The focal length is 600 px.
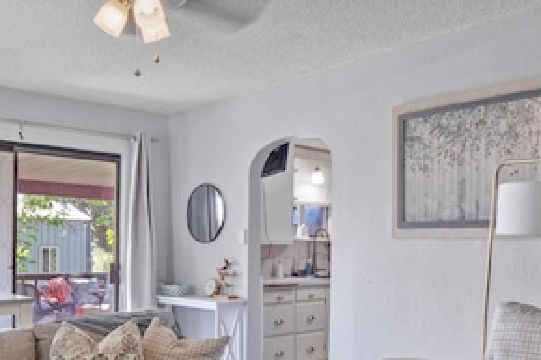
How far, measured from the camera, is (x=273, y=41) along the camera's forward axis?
3641 mm

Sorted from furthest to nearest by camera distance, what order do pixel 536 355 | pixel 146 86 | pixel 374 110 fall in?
pixel 146 86, pixel 374 110, pixel 536 355

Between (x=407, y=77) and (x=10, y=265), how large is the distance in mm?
3286

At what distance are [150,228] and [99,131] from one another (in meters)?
0.93

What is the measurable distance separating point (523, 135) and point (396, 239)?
0.93 m

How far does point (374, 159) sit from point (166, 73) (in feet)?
5.08

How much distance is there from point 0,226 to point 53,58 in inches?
60.4

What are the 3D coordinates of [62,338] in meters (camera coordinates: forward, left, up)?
(2.54, 0.91, -0.69)

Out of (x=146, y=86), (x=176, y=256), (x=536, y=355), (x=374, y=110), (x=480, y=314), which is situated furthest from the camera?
(x=176, y=256)

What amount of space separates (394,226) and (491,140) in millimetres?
750

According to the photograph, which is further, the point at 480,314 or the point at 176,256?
the point at 176,256

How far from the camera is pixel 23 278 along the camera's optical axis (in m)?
4.80

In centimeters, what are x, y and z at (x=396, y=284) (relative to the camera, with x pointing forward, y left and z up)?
(364, -76, -65)

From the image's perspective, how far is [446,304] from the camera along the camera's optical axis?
3377 millimetres

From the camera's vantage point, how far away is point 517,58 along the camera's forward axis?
3253mm

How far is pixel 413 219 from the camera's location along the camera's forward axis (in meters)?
3.58

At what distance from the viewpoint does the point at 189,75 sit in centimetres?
432

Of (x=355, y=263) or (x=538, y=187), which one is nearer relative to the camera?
(x=538, y=187)

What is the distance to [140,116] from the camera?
18.1 feet

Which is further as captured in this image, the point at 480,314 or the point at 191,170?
the point at 191,170

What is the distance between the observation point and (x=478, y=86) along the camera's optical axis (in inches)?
134

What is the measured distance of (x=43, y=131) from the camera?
16.1ft

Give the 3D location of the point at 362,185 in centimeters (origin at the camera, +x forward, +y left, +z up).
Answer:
(391, -59, -5)
